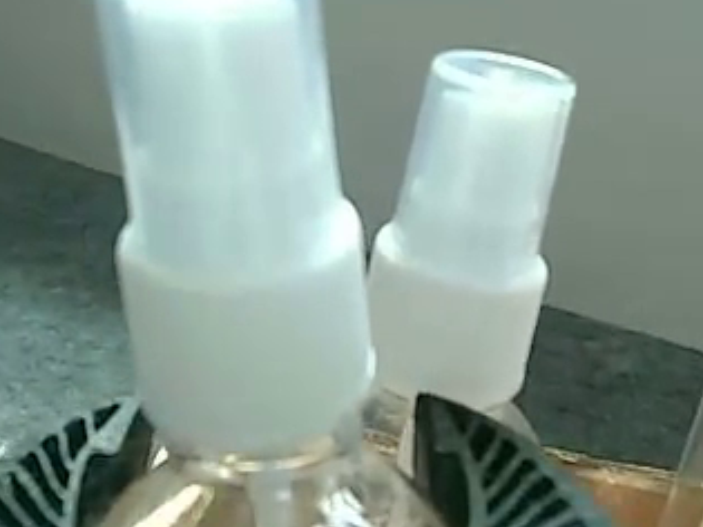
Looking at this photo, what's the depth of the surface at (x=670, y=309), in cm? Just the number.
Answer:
37.7
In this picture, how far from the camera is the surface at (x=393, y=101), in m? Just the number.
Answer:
0.392
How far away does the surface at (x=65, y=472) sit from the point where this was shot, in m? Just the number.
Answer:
0.105
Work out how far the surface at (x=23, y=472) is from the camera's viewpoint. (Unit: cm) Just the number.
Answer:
10.3
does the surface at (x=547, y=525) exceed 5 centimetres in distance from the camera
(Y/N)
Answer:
Y.
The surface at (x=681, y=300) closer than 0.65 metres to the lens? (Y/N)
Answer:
Y.
